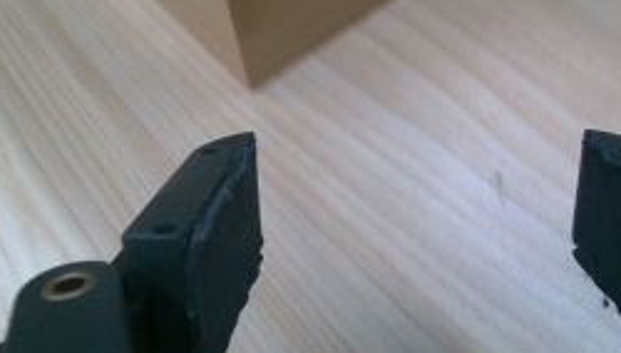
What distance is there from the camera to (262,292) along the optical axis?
0.144 meters

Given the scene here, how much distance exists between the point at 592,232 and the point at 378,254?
65mm

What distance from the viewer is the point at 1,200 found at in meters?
0.163

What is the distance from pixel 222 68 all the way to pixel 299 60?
2.6 centimetres

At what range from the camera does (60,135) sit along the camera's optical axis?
0.566 feet

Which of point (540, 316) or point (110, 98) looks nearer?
point (540, 316)

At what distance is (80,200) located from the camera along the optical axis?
161mm

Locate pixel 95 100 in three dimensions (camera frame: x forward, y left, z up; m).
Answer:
(0.178, 0.067, 0.024)

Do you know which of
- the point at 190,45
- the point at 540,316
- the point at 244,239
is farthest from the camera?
the point at 190,45

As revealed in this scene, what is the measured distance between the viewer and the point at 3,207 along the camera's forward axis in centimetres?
16.2

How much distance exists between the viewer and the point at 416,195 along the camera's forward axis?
0.504 feet

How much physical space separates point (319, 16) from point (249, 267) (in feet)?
0.333

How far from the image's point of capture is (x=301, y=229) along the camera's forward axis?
0.497 feet

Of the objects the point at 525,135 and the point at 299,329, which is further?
the point at 525,135

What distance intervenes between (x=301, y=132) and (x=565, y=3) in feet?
0.359

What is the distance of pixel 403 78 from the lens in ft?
0.569

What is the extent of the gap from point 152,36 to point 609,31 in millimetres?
161

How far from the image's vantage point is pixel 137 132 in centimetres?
17.1

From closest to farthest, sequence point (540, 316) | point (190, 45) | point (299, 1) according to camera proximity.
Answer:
point (540, 316), point (299, 1), point (190, 45)

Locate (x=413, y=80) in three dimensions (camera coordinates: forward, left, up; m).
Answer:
(0.173, -0.034, 0.031)

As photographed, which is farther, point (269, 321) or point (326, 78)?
point (326, 78)

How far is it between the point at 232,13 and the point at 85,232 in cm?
7.2

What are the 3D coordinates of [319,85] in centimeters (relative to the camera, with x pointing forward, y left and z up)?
(17.4, -0.3, 3.0)
